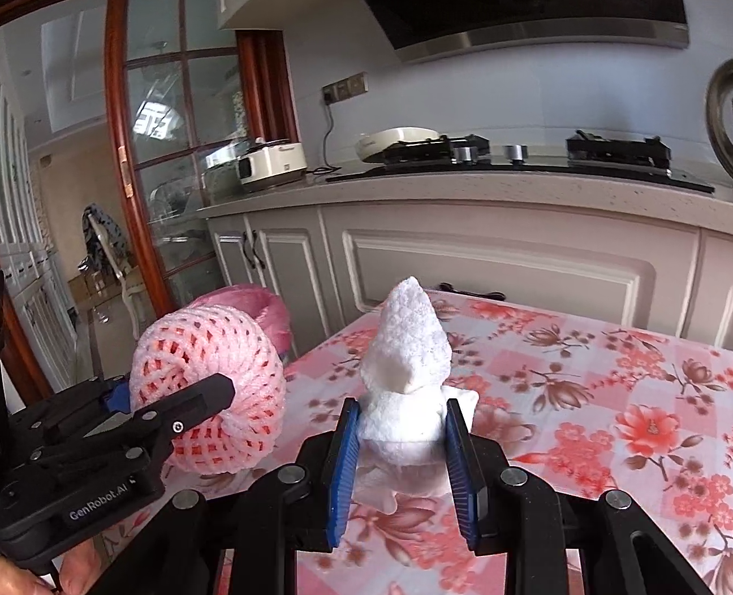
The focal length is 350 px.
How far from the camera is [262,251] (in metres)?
1.063

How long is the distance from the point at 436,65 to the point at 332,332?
0.949m

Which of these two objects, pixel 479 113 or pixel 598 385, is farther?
pixel 479 113

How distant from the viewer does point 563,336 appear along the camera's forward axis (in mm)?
407

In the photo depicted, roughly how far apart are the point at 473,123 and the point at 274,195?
0.666m

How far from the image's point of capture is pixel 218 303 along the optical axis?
59.5 cm

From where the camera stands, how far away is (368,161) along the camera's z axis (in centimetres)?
101.8

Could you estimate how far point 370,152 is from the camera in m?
0.962

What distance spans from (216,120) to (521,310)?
1.578 metres

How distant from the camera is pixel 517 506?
0.063m

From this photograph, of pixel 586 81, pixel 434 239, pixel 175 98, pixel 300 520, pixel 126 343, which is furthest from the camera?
pixel 126 343

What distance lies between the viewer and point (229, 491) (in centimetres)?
28.2

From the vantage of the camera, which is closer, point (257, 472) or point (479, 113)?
point (257, 472)

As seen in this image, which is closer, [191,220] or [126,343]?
[191,220]

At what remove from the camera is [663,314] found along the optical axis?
0.362 meters

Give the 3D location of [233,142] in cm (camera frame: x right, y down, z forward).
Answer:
(-65.2, -75.9, 149.3)

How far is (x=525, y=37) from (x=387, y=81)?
0.575 metres

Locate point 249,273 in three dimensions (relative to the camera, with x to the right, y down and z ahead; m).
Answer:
(-0.418, -0.091, 1.196)

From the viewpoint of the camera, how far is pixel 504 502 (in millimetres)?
68

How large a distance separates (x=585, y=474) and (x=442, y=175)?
1.493 ft

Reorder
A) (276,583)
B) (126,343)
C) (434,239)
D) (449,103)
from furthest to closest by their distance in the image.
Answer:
(126,343)
(449,103)
(434,239)
(276,583)

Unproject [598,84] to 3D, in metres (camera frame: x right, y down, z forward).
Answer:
(0.616, -0.614, 0.672)

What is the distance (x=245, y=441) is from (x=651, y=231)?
1.636ft
